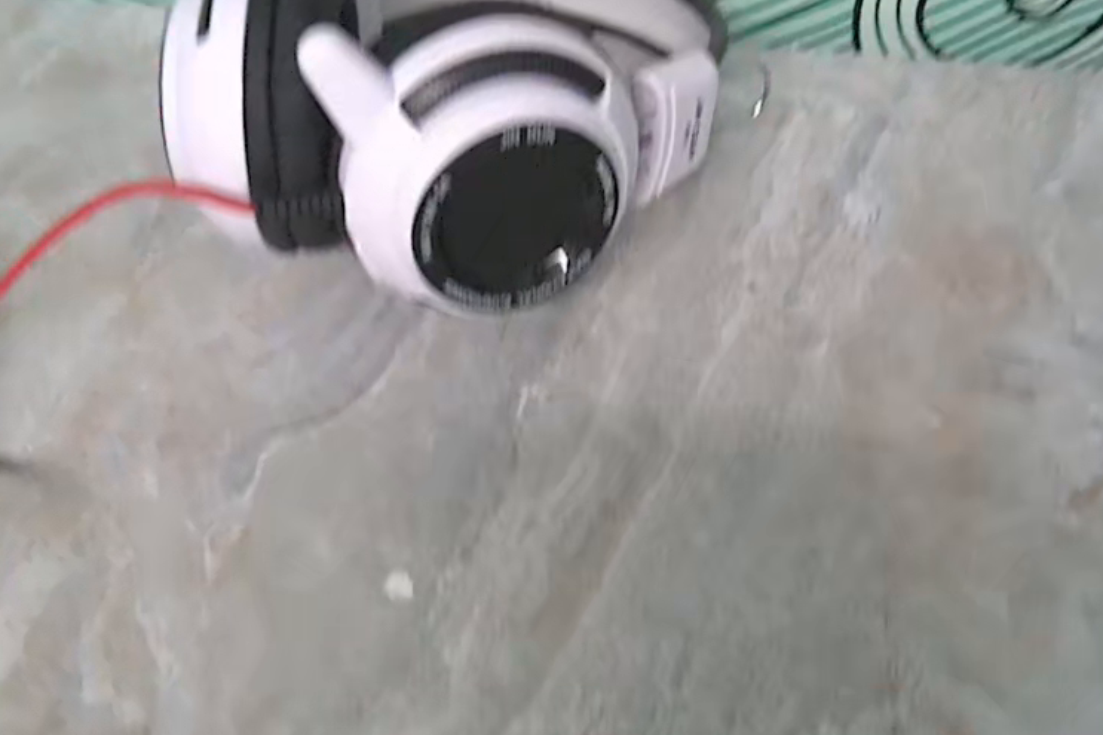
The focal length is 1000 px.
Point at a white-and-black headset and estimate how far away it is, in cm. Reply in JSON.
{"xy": [443, 104], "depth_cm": 28.8}
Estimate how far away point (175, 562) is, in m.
0.29
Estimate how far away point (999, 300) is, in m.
0.37
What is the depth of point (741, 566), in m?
0.30
